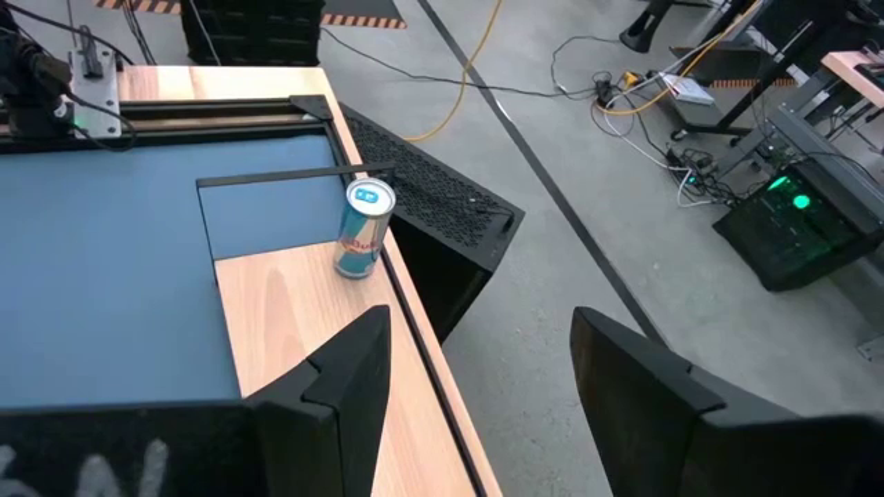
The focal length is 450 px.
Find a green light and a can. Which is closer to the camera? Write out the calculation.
Green light: pixel (803, 200), depth ≈ 211.5 cm
Can: pixel (369, 206), depth ≈ 47.1 cm
Depths: 47.1 < 211.5
Answer: can
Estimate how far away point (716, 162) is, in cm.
277.4
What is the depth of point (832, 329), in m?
2.241
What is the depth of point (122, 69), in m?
0.698
